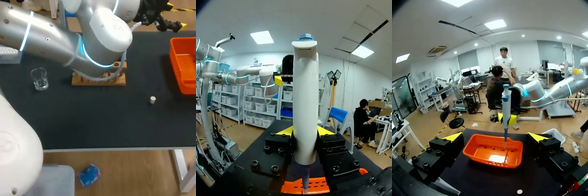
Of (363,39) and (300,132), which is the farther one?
(363,39)

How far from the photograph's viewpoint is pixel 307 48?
57mm

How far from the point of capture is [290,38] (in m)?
2.033

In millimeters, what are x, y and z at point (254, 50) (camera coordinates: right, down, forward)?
(-1598, -1812, 2721)

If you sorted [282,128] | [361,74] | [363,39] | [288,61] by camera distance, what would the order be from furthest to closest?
[361,74] → [363,39] → [282,128] → [288,61]

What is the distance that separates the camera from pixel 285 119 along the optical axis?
2522mm

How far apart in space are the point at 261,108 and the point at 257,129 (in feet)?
2.125

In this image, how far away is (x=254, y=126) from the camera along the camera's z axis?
244.9cm

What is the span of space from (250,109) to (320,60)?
2767 millimetres

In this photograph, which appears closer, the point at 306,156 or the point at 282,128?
the point at 306,156

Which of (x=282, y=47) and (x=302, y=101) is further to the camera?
(x=282, y=47)

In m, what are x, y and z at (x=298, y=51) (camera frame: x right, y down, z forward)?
(0.002, -0.037, 0.061)

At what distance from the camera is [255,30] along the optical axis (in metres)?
1.622

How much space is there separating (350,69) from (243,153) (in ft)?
11.667

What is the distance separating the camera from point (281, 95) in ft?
7.443

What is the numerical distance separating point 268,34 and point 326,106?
110.12 inches

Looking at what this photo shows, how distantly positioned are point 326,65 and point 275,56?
1816 millimetres

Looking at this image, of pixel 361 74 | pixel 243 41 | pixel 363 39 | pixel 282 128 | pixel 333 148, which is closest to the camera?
pixel 333 148

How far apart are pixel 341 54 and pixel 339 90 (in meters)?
1.282

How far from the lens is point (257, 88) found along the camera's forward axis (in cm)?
232.1

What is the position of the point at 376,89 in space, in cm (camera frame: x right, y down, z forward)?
(356.9, -34.3, 247.0)

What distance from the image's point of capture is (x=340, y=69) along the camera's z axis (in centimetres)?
262.3

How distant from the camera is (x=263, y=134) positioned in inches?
24.27
